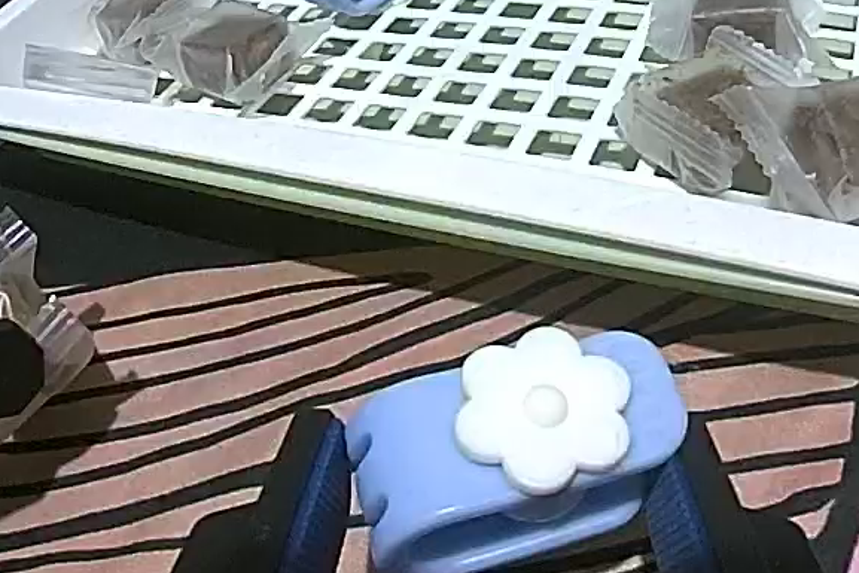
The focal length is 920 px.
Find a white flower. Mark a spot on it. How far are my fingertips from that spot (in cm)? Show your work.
Where the fingertips would meet: at (499, 452), depth ≈ 12.9 cm
White flower: at (545, 407), depth ≈ 10.6 cm
Forward = object depth - fingertip depth = 10.6 - 12.9 = -2.3 cm
Right of the fingertips ≈ 0.5 cm
Down from the fingertips ≈ -1.2 cm
Straight-line distance = sqrt(forward^2 + right^2 + down^2) = sqrt((-2.3)^2 + 0.5^2 + (-1.2)^2) = 2.6 cm
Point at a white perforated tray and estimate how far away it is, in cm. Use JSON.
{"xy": [463, 110], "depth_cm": 23.3}
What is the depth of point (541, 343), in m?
0.113
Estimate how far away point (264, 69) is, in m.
0.238
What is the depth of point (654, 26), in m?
0.250
